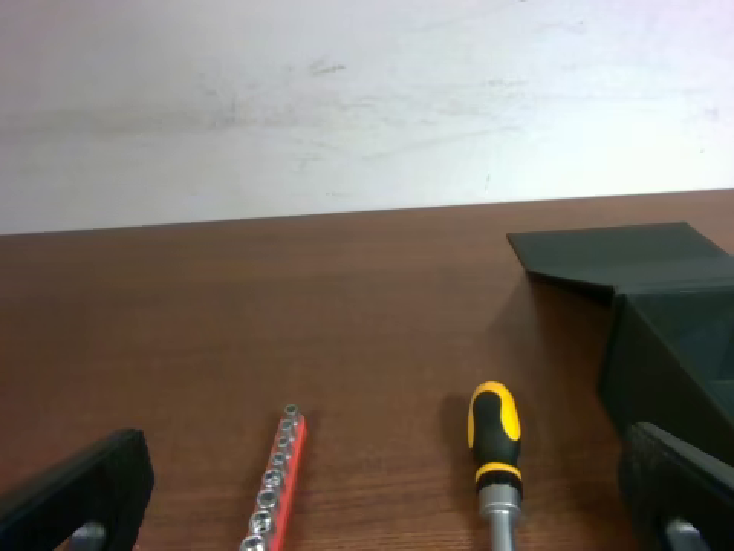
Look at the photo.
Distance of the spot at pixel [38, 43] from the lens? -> By my estimate, the spot at pixel [38, 43] is 52.4 cm from the camera.
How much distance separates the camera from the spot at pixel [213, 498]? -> In this image, the depth of the spot at pixel [213, 498] is roughly 28.4 cm.
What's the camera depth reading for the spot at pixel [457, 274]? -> From where the picture was taken, the spot at pixel [457, 274] is about 48.0 cm away.
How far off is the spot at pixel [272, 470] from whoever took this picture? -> The photo places the spot at pixel [272, 470] at a depth of 27.4 cm.
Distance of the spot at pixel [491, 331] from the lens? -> The z-distance from the camera to the spot at pixel [491, 331] is 40.1 cm.
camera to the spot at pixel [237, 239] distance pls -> The spot at pixel [237, 239] sits 57.8 cm from the camera.
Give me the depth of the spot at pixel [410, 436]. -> The distance from the camera to the spot at pixel [410, 436] is 31.2 cm.
